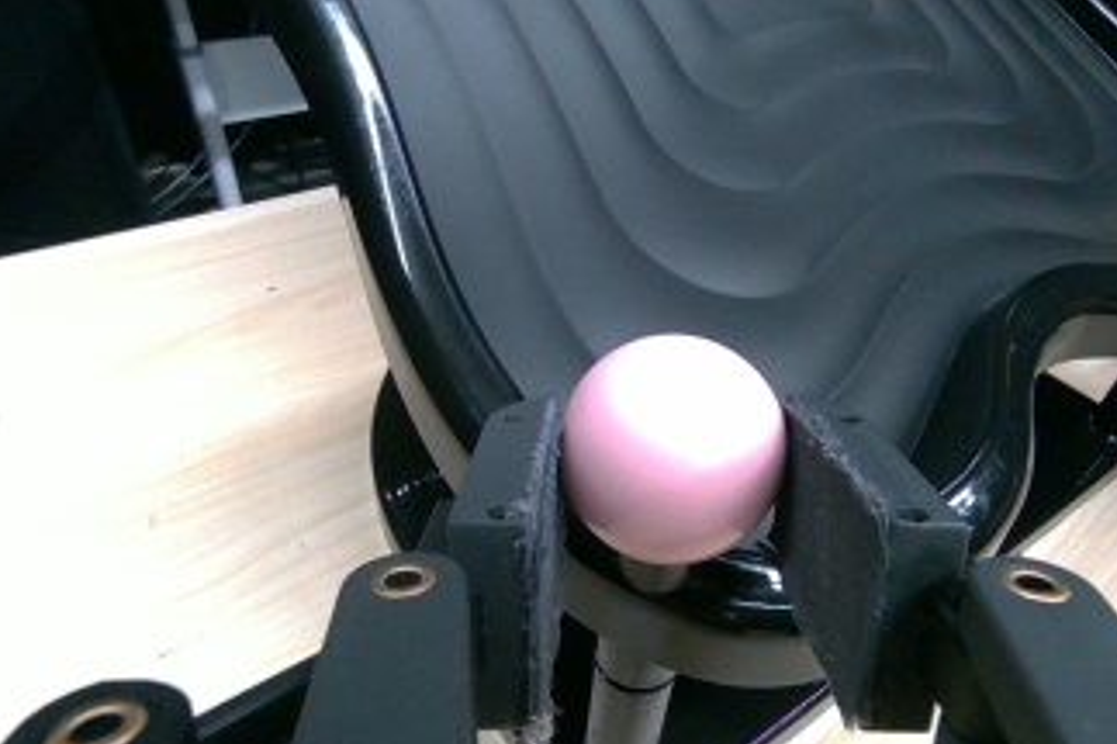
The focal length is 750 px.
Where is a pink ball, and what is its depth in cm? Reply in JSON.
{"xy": [672, 448], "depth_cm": 8.3}
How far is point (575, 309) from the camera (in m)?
0.146
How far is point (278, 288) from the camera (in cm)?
35.2
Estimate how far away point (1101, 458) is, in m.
0.282
